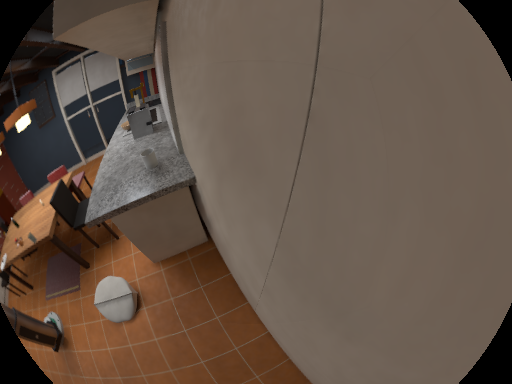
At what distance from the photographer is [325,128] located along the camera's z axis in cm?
10.5

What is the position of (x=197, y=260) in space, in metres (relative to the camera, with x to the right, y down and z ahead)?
(-0.576, 0.674, 1.492)

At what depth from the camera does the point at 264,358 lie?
86.8cm

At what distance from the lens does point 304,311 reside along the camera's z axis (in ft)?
0.833

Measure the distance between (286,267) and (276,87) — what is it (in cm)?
25.1

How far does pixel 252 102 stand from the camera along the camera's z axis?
6.64 inches

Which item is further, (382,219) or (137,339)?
(137,339)

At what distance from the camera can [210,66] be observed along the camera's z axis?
0.225 metres

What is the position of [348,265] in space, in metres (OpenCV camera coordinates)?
(0.084, 0.067, 0.127)

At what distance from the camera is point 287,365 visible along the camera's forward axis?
0.812 meters

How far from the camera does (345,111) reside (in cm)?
8.5

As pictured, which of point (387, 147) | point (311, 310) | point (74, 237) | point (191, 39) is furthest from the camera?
point (74, 237)

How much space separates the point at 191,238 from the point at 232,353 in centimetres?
112.0

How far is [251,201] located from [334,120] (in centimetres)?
20.4

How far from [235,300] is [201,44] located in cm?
159.5

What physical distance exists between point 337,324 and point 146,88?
14.671ft

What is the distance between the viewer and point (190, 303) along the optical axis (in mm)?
1180

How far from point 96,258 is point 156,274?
3.202 ft

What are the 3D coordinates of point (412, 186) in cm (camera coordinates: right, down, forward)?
(8.5, -0.3, 6.3)

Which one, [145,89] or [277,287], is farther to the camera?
[145,89]

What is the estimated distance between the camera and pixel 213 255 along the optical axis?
1.546m

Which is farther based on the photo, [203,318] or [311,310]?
[203,318]

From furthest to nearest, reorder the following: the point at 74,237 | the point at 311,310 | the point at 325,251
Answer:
the point at 74,237 → the point at 311,310 → the point at 325,251
